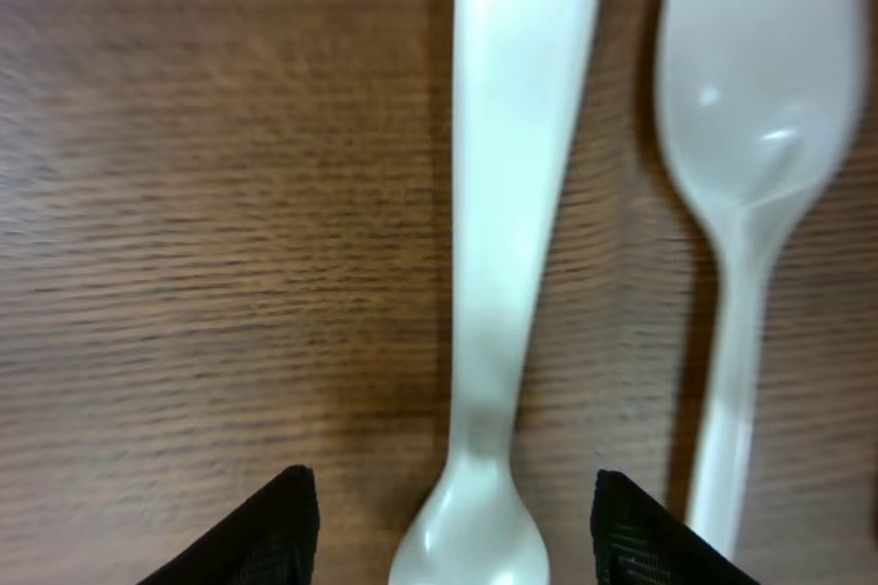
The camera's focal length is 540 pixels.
### When listing objects in order starting from the image's left edge, does the white spoon at (759, 93) come after or before the gripper?
after

### If grasping right here misses the white spoon at (759, 93), should the retry be further to the right or left in the camera view?
right

